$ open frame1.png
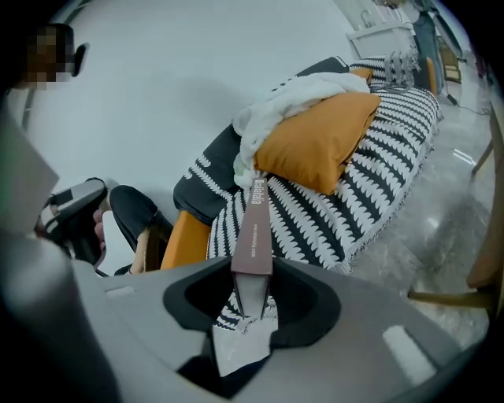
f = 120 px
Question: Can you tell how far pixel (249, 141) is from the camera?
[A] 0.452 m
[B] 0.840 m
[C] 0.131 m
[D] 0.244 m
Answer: [A] 0.452 m

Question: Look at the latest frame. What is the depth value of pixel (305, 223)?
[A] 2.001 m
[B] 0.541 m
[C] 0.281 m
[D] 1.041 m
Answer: [C] 0.281 m

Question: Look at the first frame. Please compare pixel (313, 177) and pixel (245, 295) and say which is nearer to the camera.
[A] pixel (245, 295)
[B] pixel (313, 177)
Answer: [A] pixel (245, 295)

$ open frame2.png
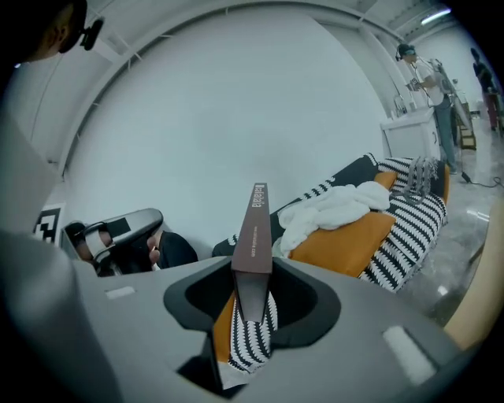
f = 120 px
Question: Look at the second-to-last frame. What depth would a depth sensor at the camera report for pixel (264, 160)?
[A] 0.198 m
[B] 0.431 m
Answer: [B] 0.431 m

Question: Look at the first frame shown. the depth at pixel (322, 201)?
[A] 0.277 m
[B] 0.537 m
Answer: [A] 0.277 m

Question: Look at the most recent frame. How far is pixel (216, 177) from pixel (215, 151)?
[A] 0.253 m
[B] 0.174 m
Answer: [B] 0.174 m

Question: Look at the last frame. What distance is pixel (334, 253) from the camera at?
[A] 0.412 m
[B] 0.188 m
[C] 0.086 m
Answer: [A] 0.412 m

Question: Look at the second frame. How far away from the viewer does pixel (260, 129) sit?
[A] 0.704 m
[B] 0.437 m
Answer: [A] 0.704 m

